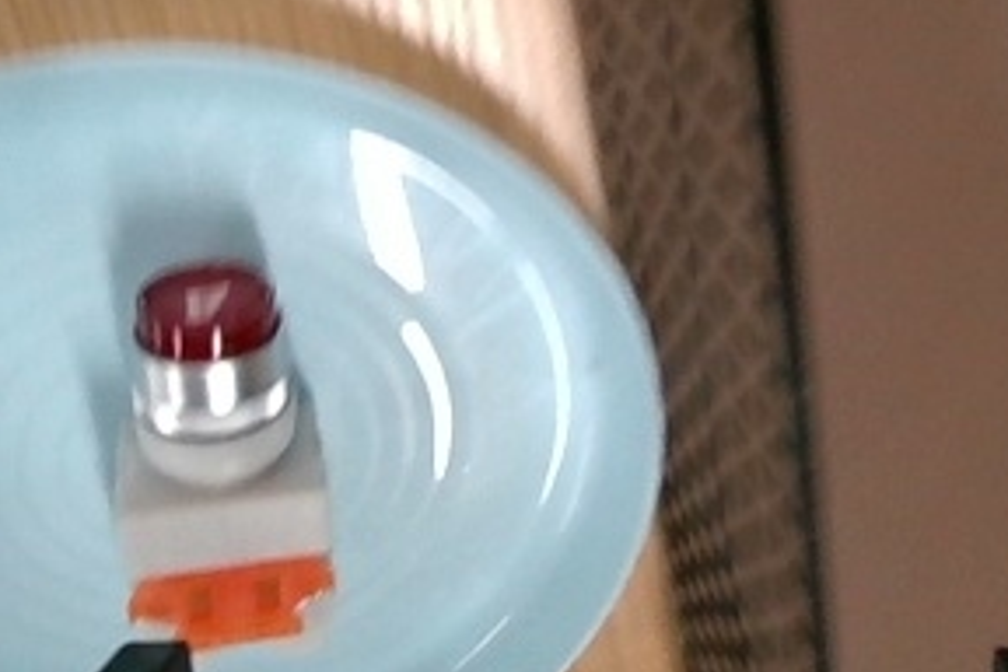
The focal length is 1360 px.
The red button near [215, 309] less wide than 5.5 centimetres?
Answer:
Yes
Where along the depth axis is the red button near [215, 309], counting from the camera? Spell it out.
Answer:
Twenty-five centimetres
